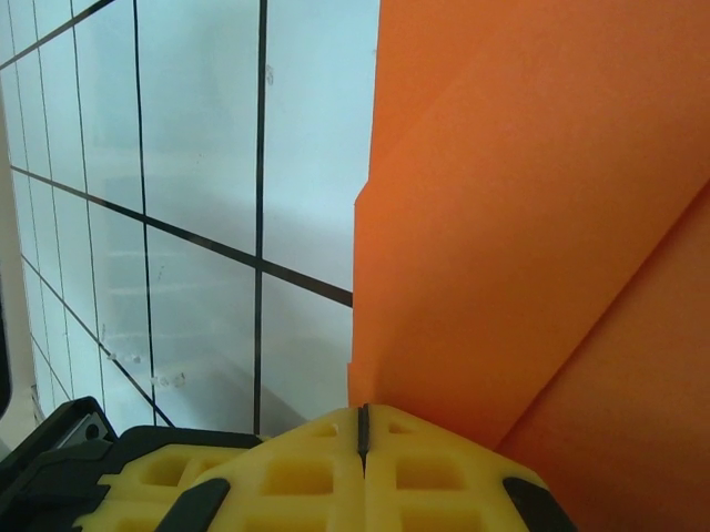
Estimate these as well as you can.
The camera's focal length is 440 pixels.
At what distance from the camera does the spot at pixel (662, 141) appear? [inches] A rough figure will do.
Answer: 2 inches.
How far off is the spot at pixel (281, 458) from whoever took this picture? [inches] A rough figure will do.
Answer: 3 inches.
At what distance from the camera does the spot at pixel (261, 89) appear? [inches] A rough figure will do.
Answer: 5 inches.
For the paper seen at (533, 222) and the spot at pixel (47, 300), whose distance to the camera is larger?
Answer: The spot at pixel (47, 300).
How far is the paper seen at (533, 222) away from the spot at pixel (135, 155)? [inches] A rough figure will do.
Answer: 8 inches.
